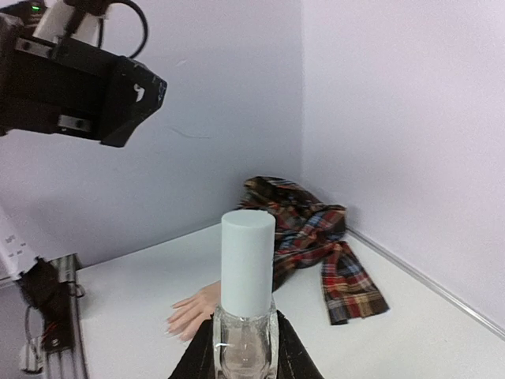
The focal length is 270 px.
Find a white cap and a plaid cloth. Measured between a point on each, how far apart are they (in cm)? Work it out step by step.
White cap: at (248, 238), depth ≈ 7.6 cm
Plaid cloth: at (311, 227), depth ≈ 65.2 cm
Gap in the image plane ≈ 17.6 cm
Depth gap = 65.2 − 7.6 = 57.6 cm
Total distance = √(gap in the image plane² + depth gap²) = √(17.6² + 57.6²) = 60.2 cm
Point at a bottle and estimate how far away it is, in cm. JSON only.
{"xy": [246, 323], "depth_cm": 7.8}
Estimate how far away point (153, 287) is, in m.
0.565
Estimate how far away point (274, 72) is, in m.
0.723
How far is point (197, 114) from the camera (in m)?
0.658
